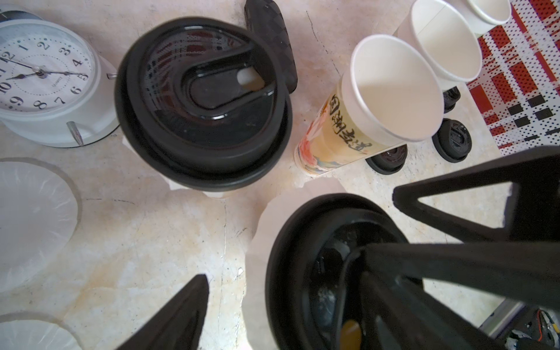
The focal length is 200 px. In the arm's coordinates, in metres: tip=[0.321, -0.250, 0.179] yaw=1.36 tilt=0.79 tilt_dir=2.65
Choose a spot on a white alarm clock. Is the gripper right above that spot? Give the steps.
White alarm clock: pixel (57, 83)
Where the gripper would land: (283, 284)
Offset right in the picture ≈ -0.204 m
Offset up in the picture ≈ 0.159 m
Picture right, in the arm's axes = (cos(yaw), sin(yaw)) = (cos(1.36), sin(1.36)) = (0.209, 0.978)
Picture up, in the arm's axes = (-sin(yaw), cos(yaw)) = (-0.978, 0.209)
Move = offset right · picture right + offset up · picture up = -0.204 · (0.209, 0.978) + 0.159 · (-0.978, 0.209) = (-0.198, -0.166) m
New position = tip + move = (0.321, -0.250) + (-0.198, -0.166) = (0.123, -0.416) m
Distance to move = √((-0.198)² + (-0.166)²) = 0.258 m
Lined up (within 0.02 m)? 0.258 ≥ 0.02, so no
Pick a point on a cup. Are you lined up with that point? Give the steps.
Cup: pixel (434, 28)
Where the gripper would land: (283, 284)
Offset right in the picture ≈ 0.172 m
Offset up in the picture ≈ 0.221 m
Picture right, in the arm's axes = (cos(yaw), sin(yaw)) = (cos(1.36), sin(1.36)) = (0.209, 0.978)
Picture up, in the arm's axes = (-sin(yaw), cos(yaw)) = (-0.978, 0.209)
Move = offset right · picture right + offset up · picture up = 0.172 · (0.209, 0.978) + 0.221 · (-0.978, 0.209) = (-0.180, 0.214) m
New position = tip + move = (0.321, -0.250) + (-0.180, 0.214) = (0.141, -0.036) m
Distance to move = √((-0.180)² + 0.214²) = 0.280 m
Lined up (within 0.02 m)? 0.280 ≥ 0.02, so no
